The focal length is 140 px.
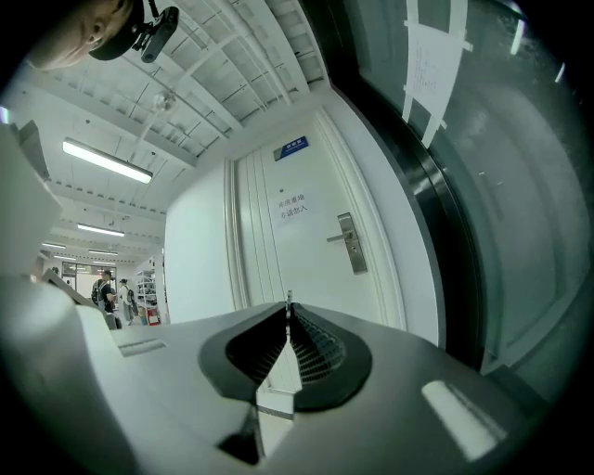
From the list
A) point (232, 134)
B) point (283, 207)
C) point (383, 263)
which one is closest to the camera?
point (383, 263)

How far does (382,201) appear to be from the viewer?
657mm

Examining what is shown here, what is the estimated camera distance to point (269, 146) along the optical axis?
1086 mm

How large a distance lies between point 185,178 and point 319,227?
6.977 ft

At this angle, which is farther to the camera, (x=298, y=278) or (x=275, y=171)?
(x=275, y=171)

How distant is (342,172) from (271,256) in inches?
27.75

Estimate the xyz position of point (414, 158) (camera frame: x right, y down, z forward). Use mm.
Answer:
(606, -392, 537)

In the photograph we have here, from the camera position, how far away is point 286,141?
1020 mm

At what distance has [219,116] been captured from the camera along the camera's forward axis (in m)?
1.107

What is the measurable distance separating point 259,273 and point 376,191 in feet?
2.959

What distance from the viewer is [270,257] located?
939mm

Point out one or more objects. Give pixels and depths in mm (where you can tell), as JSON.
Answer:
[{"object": "key", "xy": [289, 301]}, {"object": "corridor", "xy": [112, 295]}, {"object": "lock", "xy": [352, 244], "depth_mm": 724}]

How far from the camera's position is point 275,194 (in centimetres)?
98.9

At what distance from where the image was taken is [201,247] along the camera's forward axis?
1225mm

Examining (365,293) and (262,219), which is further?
(262,219)

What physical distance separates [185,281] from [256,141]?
1.671 metres

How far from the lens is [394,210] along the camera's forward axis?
62.8 centimetres

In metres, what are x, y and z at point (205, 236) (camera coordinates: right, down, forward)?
(-0.869, 0.014, 1.218)
